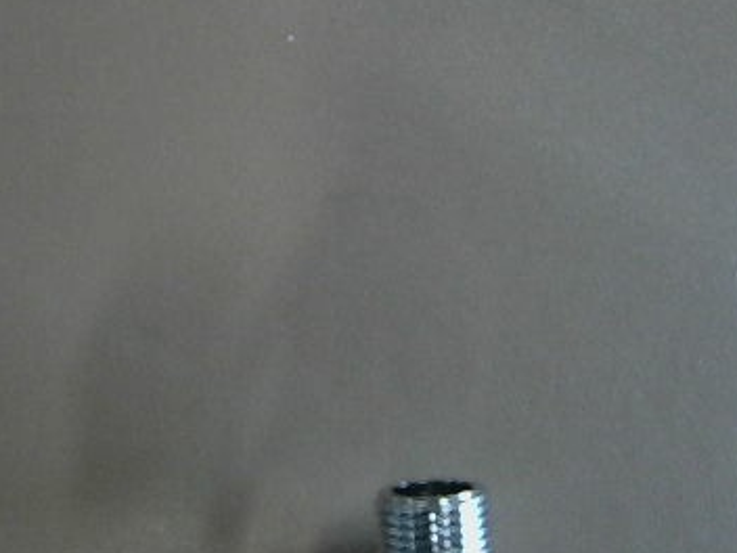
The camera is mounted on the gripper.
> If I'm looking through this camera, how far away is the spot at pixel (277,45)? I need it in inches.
That's 8.1 inches.
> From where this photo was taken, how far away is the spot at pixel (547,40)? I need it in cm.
Maybe 20.8 centimetres.
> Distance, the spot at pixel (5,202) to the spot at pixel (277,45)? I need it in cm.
Approximately 6.7 centimetres.
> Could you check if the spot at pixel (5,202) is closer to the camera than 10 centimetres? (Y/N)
N.
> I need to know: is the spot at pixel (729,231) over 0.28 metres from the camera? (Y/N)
N.
